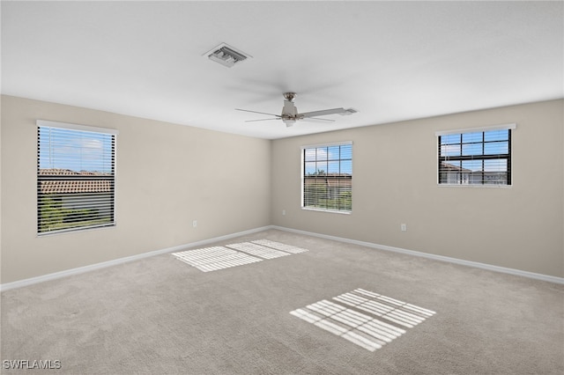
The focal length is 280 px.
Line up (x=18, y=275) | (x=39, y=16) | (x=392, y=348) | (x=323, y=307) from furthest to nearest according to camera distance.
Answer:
(x=18, y=275) → (x=323, y=307) → (x=392, y=348) → (x=39, y=16)

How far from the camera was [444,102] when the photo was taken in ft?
12.1

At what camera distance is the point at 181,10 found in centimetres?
169

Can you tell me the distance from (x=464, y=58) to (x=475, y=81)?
2.30ft

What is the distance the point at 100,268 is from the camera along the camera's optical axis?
4094 mm

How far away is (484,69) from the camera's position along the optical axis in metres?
2.60

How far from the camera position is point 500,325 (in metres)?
2.53

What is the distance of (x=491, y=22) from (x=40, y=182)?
16.3ft

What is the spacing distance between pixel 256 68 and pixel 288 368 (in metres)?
2.49

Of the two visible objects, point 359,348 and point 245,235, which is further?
point 245,235

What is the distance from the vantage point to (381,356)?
6.93 feet

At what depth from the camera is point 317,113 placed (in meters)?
3.16

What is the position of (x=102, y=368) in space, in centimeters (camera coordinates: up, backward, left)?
(-128, -196, 127)

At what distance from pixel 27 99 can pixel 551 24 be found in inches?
207

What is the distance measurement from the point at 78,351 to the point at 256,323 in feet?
4.60

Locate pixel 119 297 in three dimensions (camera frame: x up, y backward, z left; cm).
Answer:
(-124, -310, 182)

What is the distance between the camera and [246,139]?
645cm

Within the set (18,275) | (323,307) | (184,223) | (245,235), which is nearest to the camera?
(323,307)

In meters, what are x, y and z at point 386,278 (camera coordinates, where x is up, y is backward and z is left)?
(-1.22, -3.70, -1.39)

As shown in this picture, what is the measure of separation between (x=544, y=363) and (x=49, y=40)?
4.33m

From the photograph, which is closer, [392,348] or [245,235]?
[392,348]

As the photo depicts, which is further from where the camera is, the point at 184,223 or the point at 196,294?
the point at 184,223

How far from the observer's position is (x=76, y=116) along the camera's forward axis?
12.8 feet
